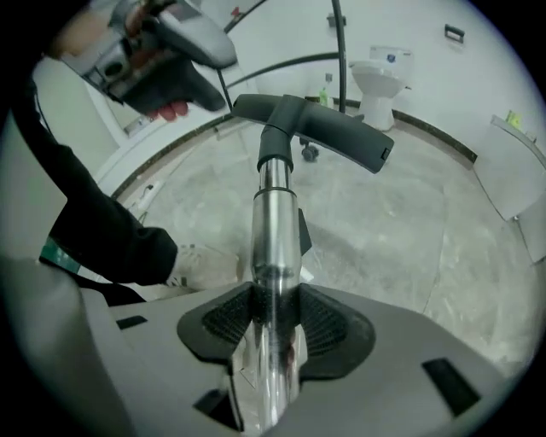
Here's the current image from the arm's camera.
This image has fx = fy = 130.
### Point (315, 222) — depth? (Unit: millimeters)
About 316 mm

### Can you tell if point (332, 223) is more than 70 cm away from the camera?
No

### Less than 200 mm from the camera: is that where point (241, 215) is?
No

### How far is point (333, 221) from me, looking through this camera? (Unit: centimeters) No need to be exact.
About 31 cm

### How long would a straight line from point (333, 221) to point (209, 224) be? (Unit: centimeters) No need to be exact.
About 36 cm

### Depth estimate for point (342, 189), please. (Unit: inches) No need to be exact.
About 14 in

